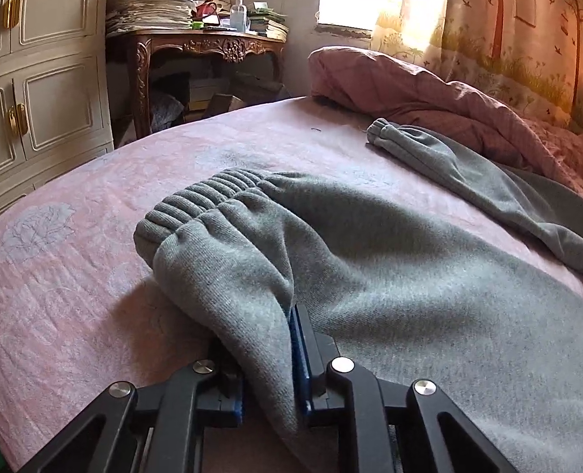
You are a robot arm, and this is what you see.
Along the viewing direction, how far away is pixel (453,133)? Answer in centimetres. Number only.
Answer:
43.8
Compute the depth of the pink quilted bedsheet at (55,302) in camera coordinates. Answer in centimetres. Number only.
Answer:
10.2
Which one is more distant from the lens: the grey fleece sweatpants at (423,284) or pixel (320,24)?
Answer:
pixel (320,24)
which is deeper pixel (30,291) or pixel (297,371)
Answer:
pixel (30,291)
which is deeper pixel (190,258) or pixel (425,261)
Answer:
pixel (425,261)
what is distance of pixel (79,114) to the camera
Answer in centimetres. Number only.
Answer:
58.8
